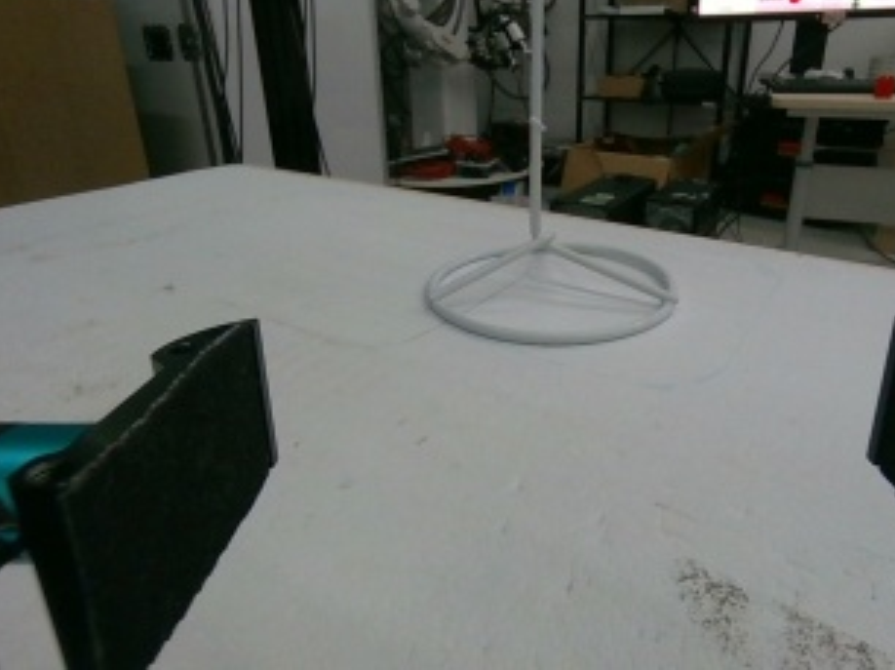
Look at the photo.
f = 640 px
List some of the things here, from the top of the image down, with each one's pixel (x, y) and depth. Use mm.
1. cardboard box: [606, 86], 3225 mm
2. black storage case: [694, 86], 2891 mm
3. cardboard box: [659, 159], 2525 mm
4. white desk: [457, 182], 3140 mm
5. black storage case: [618, 197], 1747 mm
6. black storage case: [688, 206], 1760 mm

